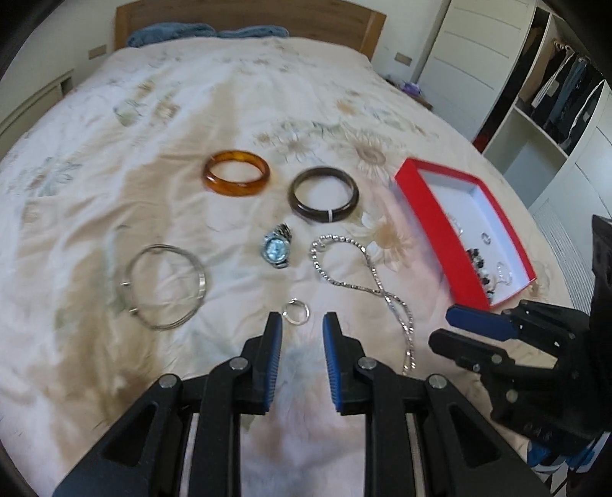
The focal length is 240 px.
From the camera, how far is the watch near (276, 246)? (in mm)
197 millimeters
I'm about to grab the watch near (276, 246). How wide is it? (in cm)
2.3 centimeters
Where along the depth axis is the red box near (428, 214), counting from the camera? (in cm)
23.2 centimeters
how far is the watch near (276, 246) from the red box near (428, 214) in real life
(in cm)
17.0 centimeters
